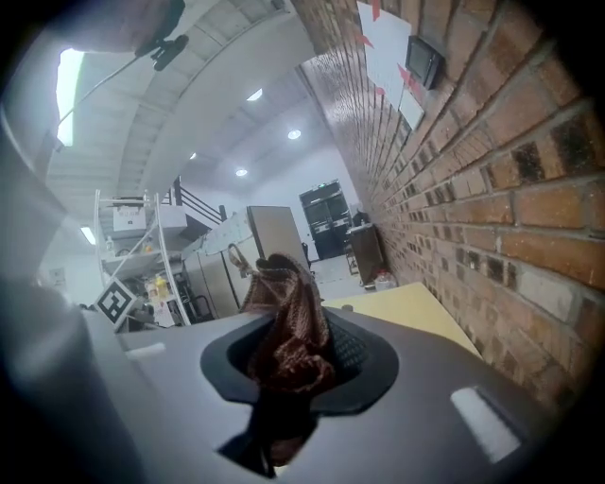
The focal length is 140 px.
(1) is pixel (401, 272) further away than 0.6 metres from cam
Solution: yep
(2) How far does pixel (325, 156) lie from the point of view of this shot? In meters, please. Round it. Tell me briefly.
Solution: Looks like 5.4 metres.
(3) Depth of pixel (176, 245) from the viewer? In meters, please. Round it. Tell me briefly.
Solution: Roughly 3.6 metres from the viewpoint.
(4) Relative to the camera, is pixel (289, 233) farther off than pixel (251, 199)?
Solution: nope
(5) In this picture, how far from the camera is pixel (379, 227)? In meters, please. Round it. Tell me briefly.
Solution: I'd say 2.0 metres.
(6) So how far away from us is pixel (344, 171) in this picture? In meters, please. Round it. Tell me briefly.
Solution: 5.2 metres.
